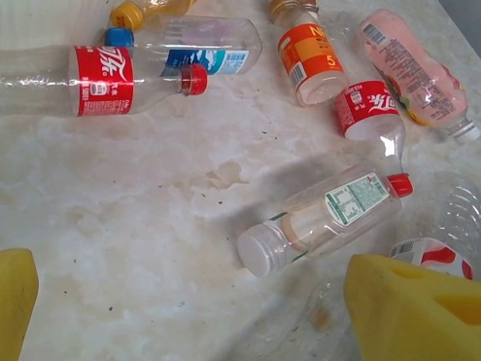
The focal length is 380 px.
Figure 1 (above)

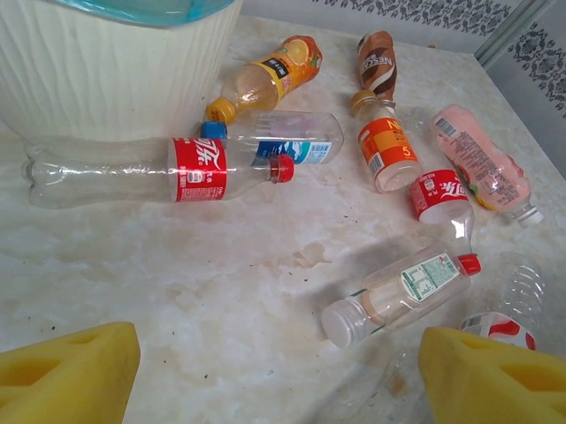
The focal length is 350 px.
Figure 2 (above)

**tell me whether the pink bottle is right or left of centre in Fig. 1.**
Right.

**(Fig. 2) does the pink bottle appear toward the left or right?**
Right.

